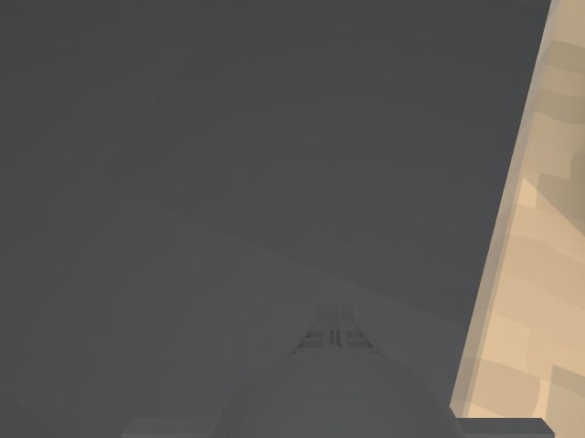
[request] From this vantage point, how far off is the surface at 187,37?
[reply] About 135.9 centimeters.
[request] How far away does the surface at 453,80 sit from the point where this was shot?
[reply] About 113.9 centimeters.
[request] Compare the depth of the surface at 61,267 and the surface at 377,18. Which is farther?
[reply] The surface at 377,18.
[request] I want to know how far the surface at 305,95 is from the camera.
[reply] About 119.0 centimeters.
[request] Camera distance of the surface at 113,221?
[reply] About 109.4 centimeters.
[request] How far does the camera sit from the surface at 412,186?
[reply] About 101.2 centimeters.
